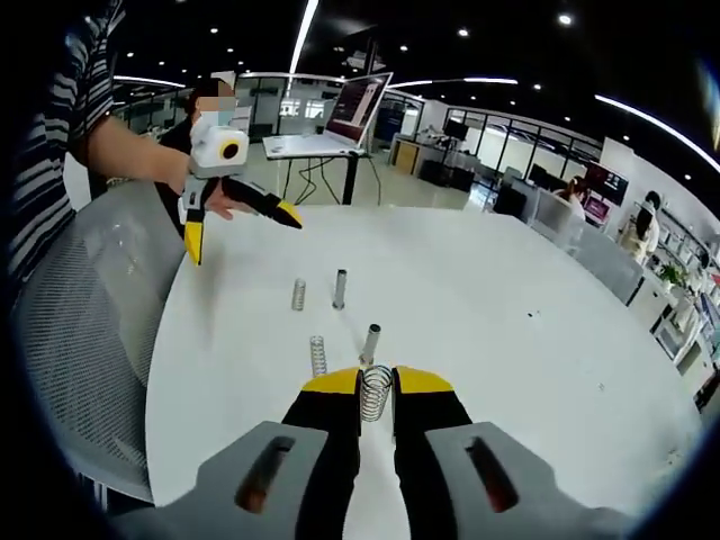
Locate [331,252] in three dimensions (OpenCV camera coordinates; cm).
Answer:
(-6.9, -2.6, 43.4)

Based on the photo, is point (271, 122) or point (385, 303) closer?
point (385, 303)

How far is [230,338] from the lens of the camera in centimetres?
23.8

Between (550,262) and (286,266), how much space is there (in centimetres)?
76.9

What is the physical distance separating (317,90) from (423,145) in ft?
9.279

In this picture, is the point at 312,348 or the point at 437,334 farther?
the point at 437,334

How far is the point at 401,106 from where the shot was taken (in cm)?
494.1

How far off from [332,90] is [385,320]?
599.8 cm

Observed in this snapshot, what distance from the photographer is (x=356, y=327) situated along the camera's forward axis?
294mm

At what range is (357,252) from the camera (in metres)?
0.449

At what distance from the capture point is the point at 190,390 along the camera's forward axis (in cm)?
16.8

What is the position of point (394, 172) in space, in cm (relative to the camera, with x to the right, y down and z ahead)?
(53.2, -197.2, 471.6)

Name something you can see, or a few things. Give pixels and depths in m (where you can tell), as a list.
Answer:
- grey mesh chair [90, 303]
- pin [372, 336]: 0.223 m

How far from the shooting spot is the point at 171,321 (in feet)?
0.750

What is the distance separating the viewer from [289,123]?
15.115 ft

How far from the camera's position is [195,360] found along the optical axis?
19.9 cm

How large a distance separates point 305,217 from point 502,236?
61.2 cm

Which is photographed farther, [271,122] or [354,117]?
[271,122]
